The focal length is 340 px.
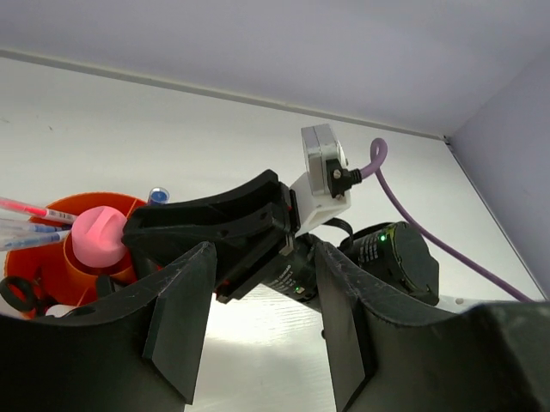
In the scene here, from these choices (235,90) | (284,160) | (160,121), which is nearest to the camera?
(160,121)

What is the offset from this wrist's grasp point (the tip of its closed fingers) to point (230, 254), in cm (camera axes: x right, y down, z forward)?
(-2.9, 1.7, 10.5)

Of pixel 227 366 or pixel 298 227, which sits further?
pixel 227 366

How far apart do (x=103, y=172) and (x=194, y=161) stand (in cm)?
13.5

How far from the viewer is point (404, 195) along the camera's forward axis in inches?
28.19

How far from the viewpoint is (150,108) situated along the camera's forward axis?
0.57m

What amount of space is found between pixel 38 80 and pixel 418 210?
0.72 meters

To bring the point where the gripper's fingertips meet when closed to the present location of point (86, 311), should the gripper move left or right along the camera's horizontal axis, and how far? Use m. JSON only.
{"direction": "left", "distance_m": 0.036}

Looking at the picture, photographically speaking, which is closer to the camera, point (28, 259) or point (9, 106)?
point (28, 259)

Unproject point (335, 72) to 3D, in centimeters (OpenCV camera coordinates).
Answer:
(12.6, -30.0, 72.5)

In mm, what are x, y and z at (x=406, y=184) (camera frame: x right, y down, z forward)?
(286, -57, 741)

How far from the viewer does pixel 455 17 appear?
671mm

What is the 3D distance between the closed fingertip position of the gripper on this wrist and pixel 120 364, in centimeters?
9.1

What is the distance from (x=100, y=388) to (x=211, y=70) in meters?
0.68

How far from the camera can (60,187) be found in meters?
0.42

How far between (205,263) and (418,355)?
96 millimetres

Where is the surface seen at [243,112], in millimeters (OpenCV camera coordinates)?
(-66, -193, 661)

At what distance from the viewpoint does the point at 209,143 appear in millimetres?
574

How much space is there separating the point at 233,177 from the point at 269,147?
0.12 meters

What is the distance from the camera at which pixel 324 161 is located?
0.798ft

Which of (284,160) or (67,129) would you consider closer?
(67,129)

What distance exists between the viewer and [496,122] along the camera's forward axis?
2.910 ft

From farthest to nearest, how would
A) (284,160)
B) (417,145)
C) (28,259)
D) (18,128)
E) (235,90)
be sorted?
(417,145), (235,90), (284,160), (18,128), (28,259)

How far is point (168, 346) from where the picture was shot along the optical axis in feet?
0.29

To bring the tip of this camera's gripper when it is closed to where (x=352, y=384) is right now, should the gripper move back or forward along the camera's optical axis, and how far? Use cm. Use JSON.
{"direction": "back", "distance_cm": 7.0}

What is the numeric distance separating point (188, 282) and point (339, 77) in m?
0.72

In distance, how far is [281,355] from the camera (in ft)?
1.36
